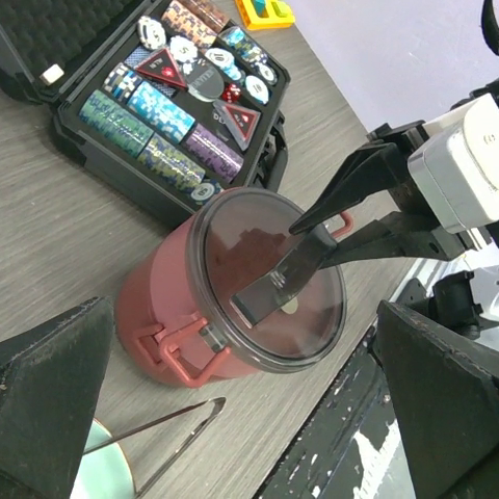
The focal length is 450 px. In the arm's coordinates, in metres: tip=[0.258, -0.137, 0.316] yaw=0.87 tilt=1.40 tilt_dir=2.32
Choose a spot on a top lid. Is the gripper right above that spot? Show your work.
Top lid: at (240, 241)
Going straight down, the gripper lands at: (42, 417)
Error right in the picture ~ 0.077 m
Error up in the picture ~ 0.107 m
Picture right, in the arm's axes = (cos(yaw), sin(yaw)) = (cos(0.87), sin(0.87)) = (0.645, 0.764)
Picture up, in the arm's axes = (-sin(yaw), cos(yaw)) = (-0.764, 0.645)
Move = error right * picture right + error up * picture up = 0.077 * (0.645, 0.764) + 0.107 * (-0.764, 0.645) = (-0.032, 0.128) m
Target = tip + move = (0.258, -0.137) + (-0.032, 0.128) = (0.226, -0.009) m
Length of the move = sqrt((-0.032)**2 + 0.128**2) = 0.132 m
Lined up (within 0.02 m)? 0.132 >= 0.02, so no
